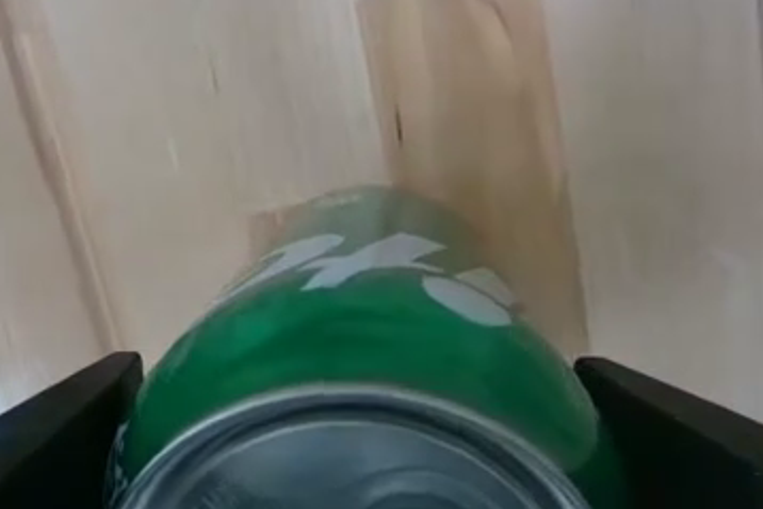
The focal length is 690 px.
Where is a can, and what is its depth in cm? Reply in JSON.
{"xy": [367, 478], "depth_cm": 7.0}
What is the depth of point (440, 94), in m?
0.172
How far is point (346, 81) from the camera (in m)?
0.177
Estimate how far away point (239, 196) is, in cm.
19.3
